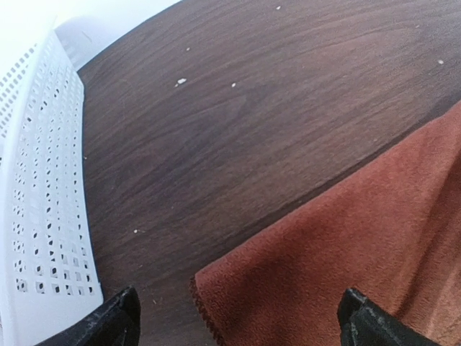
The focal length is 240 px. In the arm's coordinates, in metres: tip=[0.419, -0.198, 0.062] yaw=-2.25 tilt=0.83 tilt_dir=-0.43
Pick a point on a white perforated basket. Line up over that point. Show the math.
White perforated basket: pixel (50, 288)
Where the gripper would land: (256, 297)
Error right in the picture ≈ -0.108 m
Error up in the picture ≈ -0.006 m (measured in the arm's xy plane; from this camera angle, the point appears above the landing spot)
Picture right, in the arm's axes = (cos(yaw), sin(yaw)) = (cos(-2.25), sin(-2.25)) = (-0.628, -0.778)
Picture up, in the arm's axes = (-sin(yaw), cos(yaw)) = (0.778, -0.628)
Move = error right × picture right + error up × picture up = -0.108 × (-0.628, -0.778) + (-0.006) × (0.778, -0.628) = (0.063, 0.088) m
New position = tip + move = (0.419, -0.198) + (0.063, 0.088) = (0.482, -0.110) m
Distance to move = √(0.063² + 0.088²) = 0.108 m
Lined up before the move (within 0.02 m)? 0.108 ≥ 0.02, so no
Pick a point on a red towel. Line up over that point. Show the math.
Red towel: pixel (379, 234)
Where the gripper would land: (256, 297)
Error right in the picture ≈ 0.074 m
Error up in the picture ≈ 0.031 m
Picture right, in the arm's axes = (cos(yaw), sin(yaw)) = (cos(-2.25), sin(-2.25)) = (-0.628, -0.778)
Picture up, in the arm's axes = (-sin(yaw), cos(yaw)) = (0.778, -0.628)
Move = error right × picture right + error up × picture up = 0.074 × (-0.628, -0.778) + 0.031 × (0.778, -0.628) = (-0.022, -0.077) m
New position = tip + move = (0.419, -0.198) + (-0.022, -0.077) = (0.397, -0.275) m
Distance to move = √((-0.022)² + (-0.077)²) = 0.080 m
Lined up before the move (within 0.02 m)? 0.080 ≥ 0.02, so no
